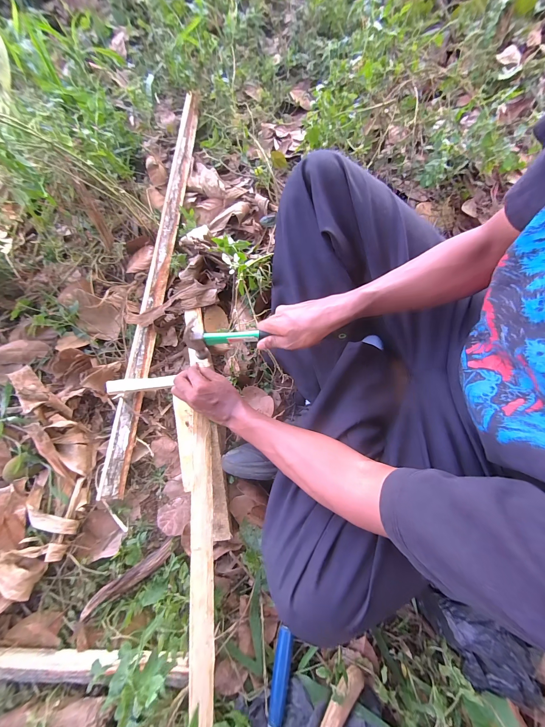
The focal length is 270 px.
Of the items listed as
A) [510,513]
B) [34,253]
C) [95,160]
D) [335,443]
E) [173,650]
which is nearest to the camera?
[510,513]

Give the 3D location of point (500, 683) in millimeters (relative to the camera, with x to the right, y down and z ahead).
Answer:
(275, 386, 322)

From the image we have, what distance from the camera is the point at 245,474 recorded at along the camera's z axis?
1.429 ft

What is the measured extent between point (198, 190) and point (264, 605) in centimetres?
88.5

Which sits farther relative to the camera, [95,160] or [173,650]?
[95,160]

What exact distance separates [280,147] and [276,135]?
0.058 metres

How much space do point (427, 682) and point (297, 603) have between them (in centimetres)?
30.2

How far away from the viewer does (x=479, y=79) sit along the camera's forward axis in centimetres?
79.7

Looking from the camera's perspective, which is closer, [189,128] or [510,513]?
[510,513]

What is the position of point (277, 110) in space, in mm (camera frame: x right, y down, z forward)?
(16, -748, 789)

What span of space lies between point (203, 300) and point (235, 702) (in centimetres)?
66.3

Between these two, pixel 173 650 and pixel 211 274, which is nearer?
pixel 173 650

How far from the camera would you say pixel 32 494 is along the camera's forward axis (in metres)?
0.478

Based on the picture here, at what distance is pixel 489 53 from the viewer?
0.779m

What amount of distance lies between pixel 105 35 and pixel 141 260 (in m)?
0.890

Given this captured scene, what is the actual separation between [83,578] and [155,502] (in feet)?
0.491

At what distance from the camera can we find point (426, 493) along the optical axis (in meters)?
0.227

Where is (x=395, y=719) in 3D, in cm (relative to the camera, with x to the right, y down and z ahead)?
(17.8, 51.6, 38.6)

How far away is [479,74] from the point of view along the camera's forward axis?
0.792 metres

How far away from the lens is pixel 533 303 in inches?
9.40

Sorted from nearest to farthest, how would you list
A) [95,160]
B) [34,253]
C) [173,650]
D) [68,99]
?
[173,650]
[95,160]
[34,253]
[68,99]

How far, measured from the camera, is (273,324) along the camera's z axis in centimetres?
39.3

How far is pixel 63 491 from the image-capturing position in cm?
48.5
